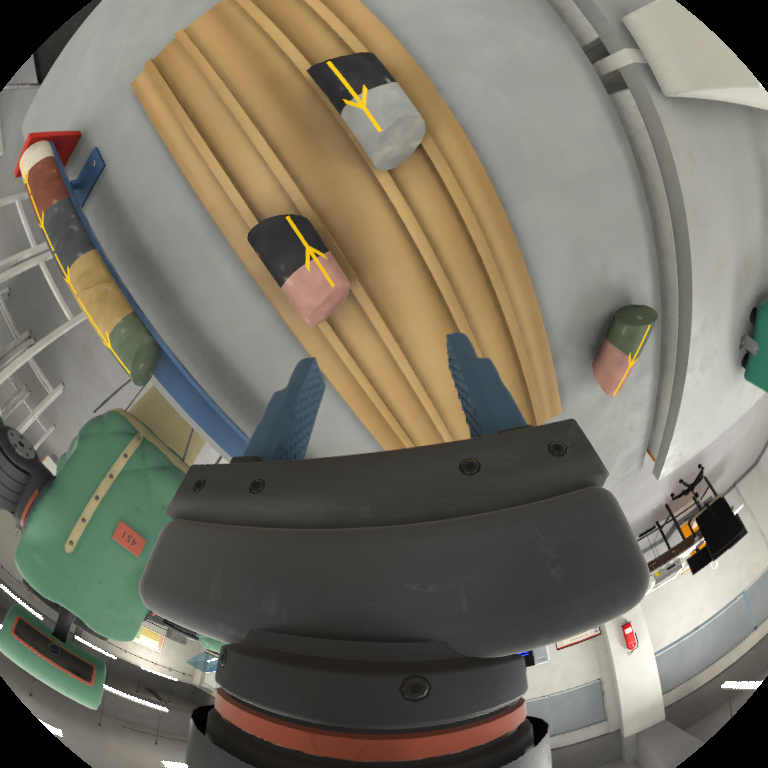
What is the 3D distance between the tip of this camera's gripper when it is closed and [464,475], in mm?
102

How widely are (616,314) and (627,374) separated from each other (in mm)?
65

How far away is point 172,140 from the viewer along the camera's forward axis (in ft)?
0.49

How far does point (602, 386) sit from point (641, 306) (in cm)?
10.5

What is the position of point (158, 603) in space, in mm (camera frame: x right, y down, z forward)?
(-49, 48, 37)

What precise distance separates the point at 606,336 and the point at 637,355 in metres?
0.04

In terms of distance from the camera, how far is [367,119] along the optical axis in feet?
0.42

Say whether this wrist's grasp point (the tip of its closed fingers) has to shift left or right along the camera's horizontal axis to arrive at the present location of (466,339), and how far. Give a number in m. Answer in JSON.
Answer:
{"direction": "right", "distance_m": 0.040}

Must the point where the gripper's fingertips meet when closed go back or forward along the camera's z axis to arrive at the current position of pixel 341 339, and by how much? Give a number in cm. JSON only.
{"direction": "forward", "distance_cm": 11.4}

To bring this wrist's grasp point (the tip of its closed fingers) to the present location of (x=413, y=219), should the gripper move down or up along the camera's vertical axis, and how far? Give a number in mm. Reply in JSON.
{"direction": "up", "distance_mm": 116}

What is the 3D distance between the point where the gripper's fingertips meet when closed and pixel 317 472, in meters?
0.09

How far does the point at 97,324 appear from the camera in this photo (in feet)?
0.57

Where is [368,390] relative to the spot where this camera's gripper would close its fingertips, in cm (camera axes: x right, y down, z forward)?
(-1.5, 1.8, 14.0)

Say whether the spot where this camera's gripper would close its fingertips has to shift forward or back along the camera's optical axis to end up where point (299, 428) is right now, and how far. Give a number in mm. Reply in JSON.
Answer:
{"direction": "back", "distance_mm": 35}

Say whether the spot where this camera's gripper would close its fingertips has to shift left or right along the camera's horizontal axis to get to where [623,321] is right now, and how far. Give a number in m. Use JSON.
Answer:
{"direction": "right", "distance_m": 0.247}

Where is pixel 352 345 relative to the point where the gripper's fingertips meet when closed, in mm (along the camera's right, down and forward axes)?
(-29, -24, 118)

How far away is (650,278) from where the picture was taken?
216 mm

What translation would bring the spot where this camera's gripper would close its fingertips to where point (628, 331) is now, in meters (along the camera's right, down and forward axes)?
(0.247, -0.041, 0.064)

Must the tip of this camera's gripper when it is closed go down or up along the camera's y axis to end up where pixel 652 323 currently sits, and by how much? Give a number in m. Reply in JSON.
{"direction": "up", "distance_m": 0.049}

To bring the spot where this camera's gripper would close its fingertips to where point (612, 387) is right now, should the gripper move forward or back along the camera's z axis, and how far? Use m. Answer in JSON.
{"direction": "forward", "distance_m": 0.093}
